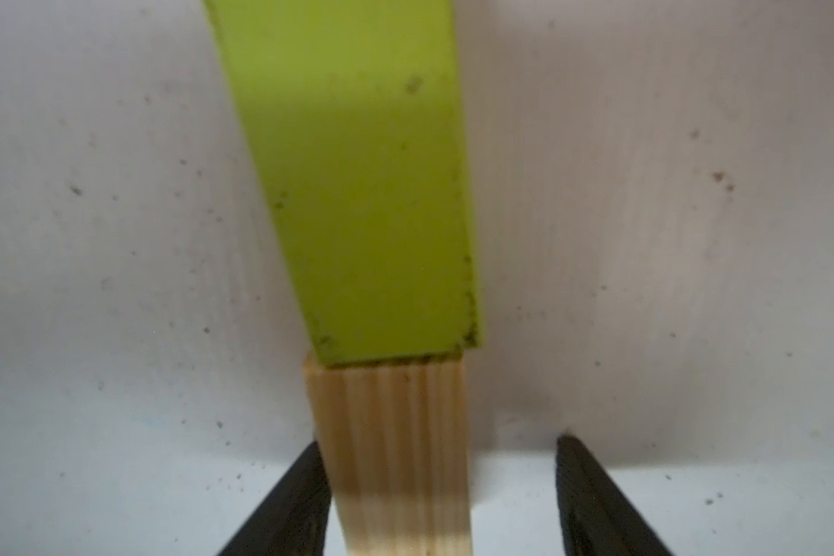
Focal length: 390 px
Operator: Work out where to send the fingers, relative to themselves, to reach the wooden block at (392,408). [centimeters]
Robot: left 0.9 centimeters, then up 3.2 centimeters, then back 1.2 centimeters
